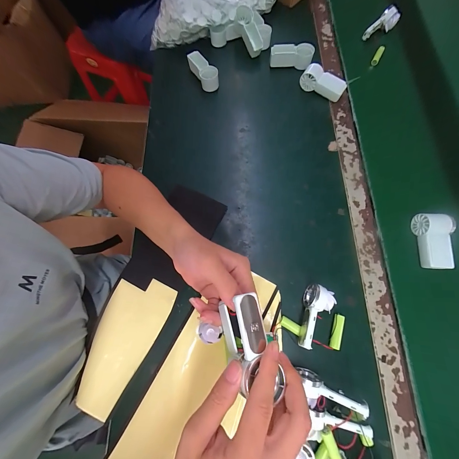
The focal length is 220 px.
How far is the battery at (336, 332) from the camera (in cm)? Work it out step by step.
Opposite edges: (340, 314), (333, 349)
True size ≈ 5.6 cm
Size in pixels = √((340 - 333)² + (349 - 314)²) = 36 px
Distance = focal length × true size / size in pixels = 220 × 5.6 / 36 = 34.2 cm
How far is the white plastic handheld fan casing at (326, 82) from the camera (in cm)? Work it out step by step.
Opposite edges: (303, 72), (340, 96)
True size ≈ 9.8 cm
Size in pixels = √((340 - 303)² + (96 - 72)²) = 44 px
Distance = focal length × true size / size in pixels = 220 × 9.8 / 44 = 49.0 cm
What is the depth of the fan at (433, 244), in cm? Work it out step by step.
Opposite edges: (433, 213), (433, 269)
True size ≈ 9.5 cm
Size in pixels = 269 - 213 = 56 px
Distance = focal length × true size / size in pixels = 220 × 9.5 / 56 = 37.3 cm
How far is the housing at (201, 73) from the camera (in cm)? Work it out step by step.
Opposite edges: (192, 51), (217, 90)
True size ≈ 10.2 cm
Size in pixels = √((217 - 192)² + (90 - 51)²) = 46 px
Distance = focal length × true size / size in pixels = 220 × 10.2 / 46 = 48.8 cm
